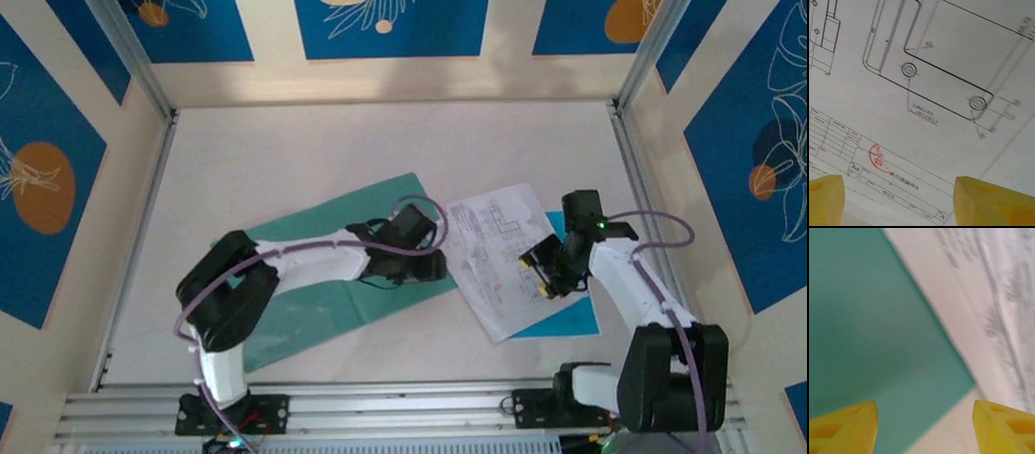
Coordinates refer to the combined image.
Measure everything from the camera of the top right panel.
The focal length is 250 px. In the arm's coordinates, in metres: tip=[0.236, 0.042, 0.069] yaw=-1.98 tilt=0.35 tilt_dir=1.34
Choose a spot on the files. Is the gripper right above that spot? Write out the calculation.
Files: pixel (903, 23)
Where the gripper would land: (933, 110)
Gap right in the picture ≈ -0.018 m
Gap up in the picture ≈ 0.047 m
Picture right, in the arm's axes = (cos(yaw), sin(yaw)) = (cos(-1.98), sin(-1.98)) = (-0.398, -0.917)
Picture up, in the arm's axes = (-sin(yaw), cos(yaw)) = (0.917, -0.398)
Move = gap right × picture right + gap up × picture up = -0.018 × (-0.398, -0.917) + 0.047 × (0.917, -0.398) = (0.050, -0.002) m
Target = tip + move = (0.236, 0.042) + (0.050, -0.002) = (0.286, 0.040) m
Distance to move = √(0.050² + (-0.002)²) = 0.050 m
Lined up (within 0.02 m)? 0.050 ≥ 0.02, so no
